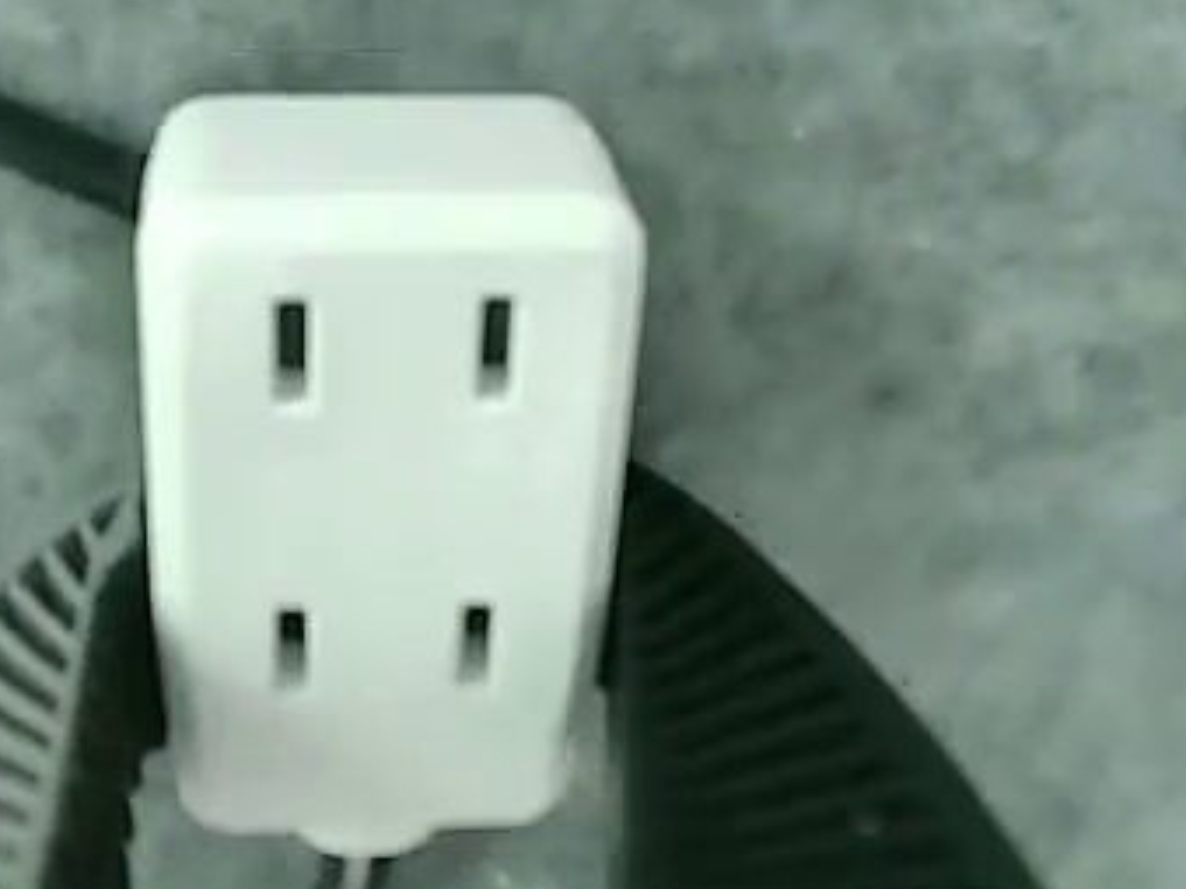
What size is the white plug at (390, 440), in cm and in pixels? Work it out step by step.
True size ~ 5.3 cm
Endpoints: (390, 99), (390, 852)
Size in pixels = 852 - 99 = 753 px
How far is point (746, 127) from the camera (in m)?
0.121
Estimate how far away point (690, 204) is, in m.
0.121
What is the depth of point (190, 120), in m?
0.104
